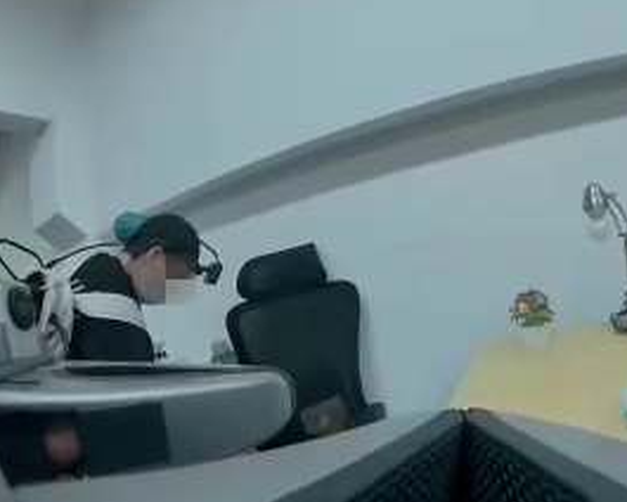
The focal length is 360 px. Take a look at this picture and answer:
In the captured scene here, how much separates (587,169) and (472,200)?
1.334 feet

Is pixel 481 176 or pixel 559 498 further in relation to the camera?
pixel 481 176

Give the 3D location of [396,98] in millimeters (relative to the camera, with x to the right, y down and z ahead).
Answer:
(235, -483, 1059)

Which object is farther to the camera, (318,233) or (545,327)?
(318,233)

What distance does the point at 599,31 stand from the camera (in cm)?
70.8

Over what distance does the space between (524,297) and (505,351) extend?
16.9 cm

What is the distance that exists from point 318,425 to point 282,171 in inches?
37.05

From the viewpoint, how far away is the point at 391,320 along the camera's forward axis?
1.28 metres

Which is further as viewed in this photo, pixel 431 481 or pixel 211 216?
pixel 211 216

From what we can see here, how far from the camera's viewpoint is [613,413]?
0.39 m

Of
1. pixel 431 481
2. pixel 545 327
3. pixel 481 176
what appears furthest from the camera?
pixel 481 176

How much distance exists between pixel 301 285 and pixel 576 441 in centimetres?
130.5

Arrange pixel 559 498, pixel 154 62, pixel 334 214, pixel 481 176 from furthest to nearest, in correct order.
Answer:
1. pixel 154 62
2. pixel 334 214
3. pixel 481 176
4. pixel 559 498

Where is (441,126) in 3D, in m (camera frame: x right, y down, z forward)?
(0.413, -0.431, 1.128)

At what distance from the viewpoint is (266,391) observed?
13.4cm

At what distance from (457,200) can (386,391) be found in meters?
0.78

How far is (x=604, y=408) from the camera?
0.41 meters

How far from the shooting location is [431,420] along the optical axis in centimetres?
10.0

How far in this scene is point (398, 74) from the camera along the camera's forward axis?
105.0 centimetres

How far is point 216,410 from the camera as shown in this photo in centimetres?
12.3

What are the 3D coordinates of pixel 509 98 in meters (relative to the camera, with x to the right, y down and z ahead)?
(0.612, -0.518, 0.991)

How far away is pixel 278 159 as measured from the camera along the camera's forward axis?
4.487ft

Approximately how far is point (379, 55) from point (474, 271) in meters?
0.79
